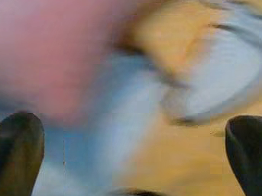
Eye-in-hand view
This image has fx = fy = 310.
Camera-wise, point (2,130) or point (202,135), which is closer?
Answer: point (2,130)
what depth is the cushion seen at (52,32) at
Answer: 28.1 cm
Can you see whether point (56,25) or point (28,195) is farther from the camera?
Answer: point (56,25)
Checking: how far is the cushion seen at (52,32) from point (2,130)?
Answer: 21.6 cm
